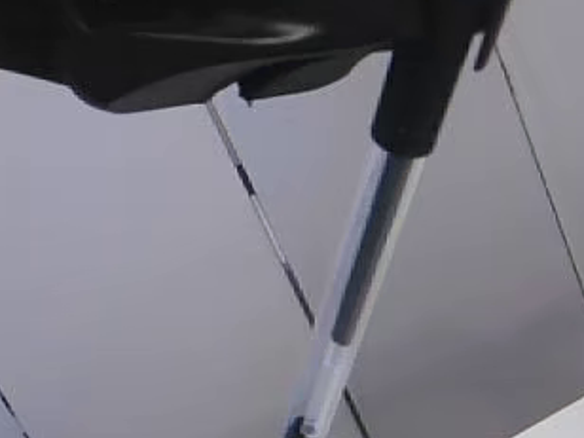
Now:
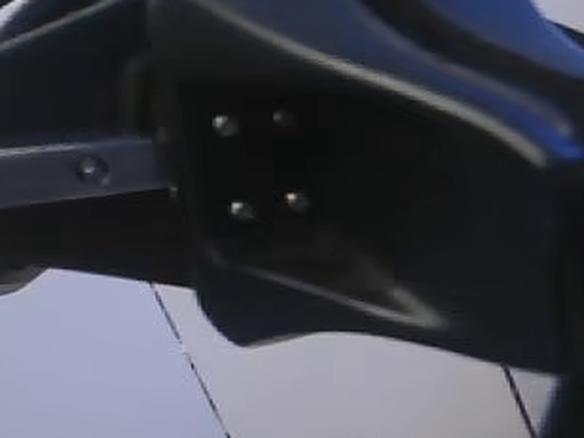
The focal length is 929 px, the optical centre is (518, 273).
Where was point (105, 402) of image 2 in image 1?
out of view
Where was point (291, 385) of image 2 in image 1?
[83, 364]
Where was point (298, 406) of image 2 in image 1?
[93, 385]
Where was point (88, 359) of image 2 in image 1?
out of view
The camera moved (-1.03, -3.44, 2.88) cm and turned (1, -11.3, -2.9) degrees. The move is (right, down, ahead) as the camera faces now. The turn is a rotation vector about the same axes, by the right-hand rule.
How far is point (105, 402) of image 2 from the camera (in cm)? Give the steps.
Same point in image 1: out of view, so can't triangulate
Estimated depth ~ 120.1 cm
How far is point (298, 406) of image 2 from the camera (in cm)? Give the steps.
Same point in image 1: (93, 385)
Lens distortion: small
Without the rotation = (93, 385) rotated by (-1, 11.3, 2.9) degrees = (293, 378)
Disparity in y = 378 - 406 = -28 px
Pixels from centre = 378 - 273 = 105 px
Depth = (focal length * move down - pixels from centre * move ahead) / disparity = (929 * (-3.44) - 105 * 2.88) / (-28) = (-3195.76 - 302.4) / (-28) = -3498.16 / (-28) = 124.9 cm
